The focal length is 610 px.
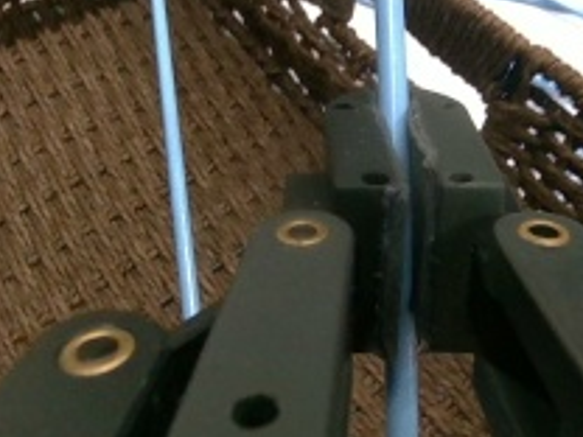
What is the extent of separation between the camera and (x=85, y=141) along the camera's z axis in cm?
29.0

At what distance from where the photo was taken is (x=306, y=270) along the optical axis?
7.2cm

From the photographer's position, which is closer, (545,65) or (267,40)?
(545,65)

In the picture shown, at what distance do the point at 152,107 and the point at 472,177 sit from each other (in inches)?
9.54

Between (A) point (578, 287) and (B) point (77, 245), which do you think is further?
(B) point (77, 245)

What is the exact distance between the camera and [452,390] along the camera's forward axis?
0.237m

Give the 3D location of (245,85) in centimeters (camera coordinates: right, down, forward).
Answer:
(-2.3, -6.9, 31.6)

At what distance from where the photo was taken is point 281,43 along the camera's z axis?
30.1 centimetres

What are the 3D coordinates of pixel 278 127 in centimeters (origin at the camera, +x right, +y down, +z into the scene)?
(-0.6, -4.5, 30.3)

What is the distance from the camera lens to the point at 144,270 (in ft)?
0.847

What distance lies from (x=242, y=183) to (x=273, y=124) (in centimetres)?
3.9

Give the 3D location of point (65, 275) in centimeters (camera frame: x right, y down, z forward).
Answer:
(-9.0, 2.3, 25.4)

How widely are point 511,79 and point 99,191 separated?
0.180m

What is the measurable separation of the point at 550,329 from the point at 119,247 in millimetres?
224

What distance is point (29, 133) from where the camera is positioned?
0.952 ft

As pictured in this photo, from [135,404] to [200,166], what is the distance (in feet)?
0.768

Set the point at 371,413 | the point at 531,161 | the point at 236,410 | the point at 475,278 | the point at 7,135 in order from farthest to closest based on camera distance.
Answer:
the point at 7,135
the point at 371,413
the point at 531,161
the point at 475,278
the point at 236,410

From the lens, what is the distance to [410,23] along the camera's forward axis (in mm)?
225

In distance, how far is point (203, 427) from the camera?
53 mm

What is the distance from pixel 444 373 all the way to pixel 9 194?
0.649ft

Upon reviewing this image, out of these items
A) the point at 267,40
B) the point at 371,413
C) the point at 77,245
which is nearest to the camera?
the point at 371,413

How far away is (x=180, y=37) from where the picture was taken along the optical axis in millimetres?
331

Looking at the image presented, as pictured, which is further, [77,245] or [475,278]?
[77,245]
